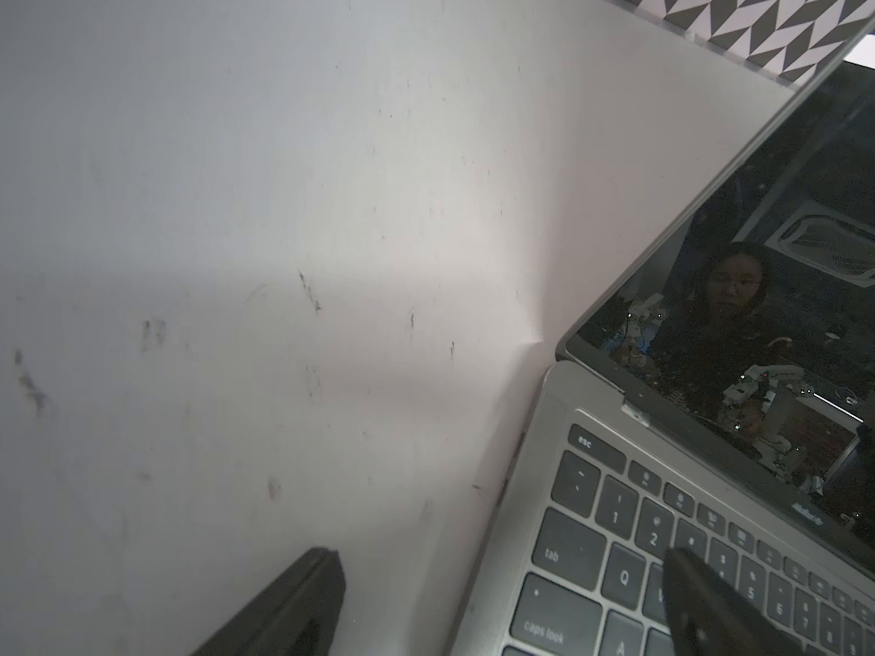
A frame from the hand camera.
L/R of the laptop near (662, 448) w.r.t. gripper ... right
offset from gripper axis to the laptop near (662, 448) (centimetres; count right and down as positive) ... [8.2, 2.3]
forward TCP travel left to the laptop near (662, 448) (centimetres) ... 5.8
